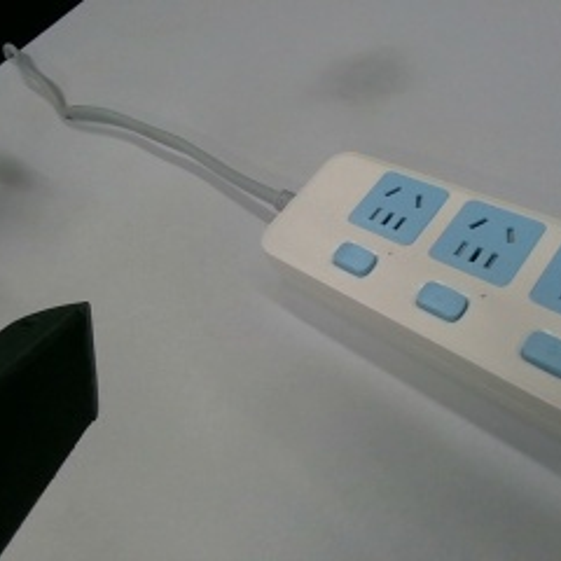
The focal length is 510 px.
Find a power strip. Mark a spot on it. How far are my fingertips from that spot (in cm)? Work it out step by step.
Where the fingertips would meet: at (326, 309), depth: about 11.2 cm
Power strip: at (482, 281), depth: about 19.3 cm
Forward = object depth - fingertip depth = 19.3 - 11.2 = 8.1 cm
Right of the fingertips: about 6.6 cm
Down from the fingertips: about -0.6 cm
Straight-line distance = sqrt(forward^2 + right^2 + down^2) = sqrt(8.1^2 + 6.6^2 + (-0.6)^2) = 10.5 cm
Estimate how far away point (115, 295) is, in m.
0.292
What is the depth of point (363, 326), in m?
0.224
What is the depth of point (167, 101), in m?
0.394
